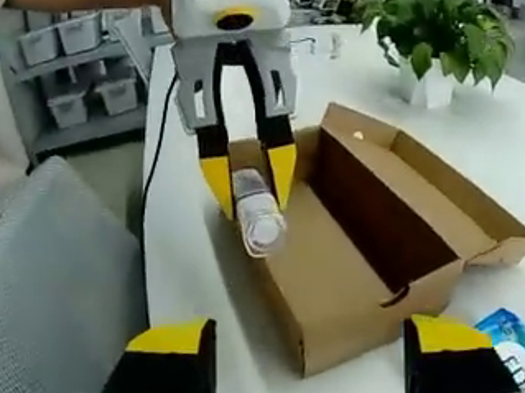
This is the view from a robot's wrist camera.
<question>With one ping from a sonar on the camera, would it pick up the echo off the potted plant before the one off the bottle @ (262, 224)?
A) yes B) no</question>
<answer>B</answer>
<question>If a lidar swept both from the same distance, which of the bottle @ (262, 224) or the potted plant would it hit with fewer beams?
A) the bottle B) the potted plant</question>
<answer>A</answer>
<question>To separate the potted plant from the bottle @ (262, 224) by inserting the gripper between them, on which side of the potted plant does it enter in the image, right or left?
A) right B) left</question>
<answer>B</answer>
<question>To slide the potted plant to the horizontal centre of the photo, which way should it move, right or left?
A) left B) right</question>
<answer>A</answer>
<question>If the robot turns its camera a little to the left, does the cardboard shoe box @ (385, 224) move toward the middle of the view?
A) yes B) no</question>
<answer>B</answer>
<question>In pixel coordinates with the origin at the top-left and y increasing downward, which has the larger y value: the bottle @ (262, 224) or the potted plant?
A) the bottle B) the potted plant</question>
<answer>A</answer>
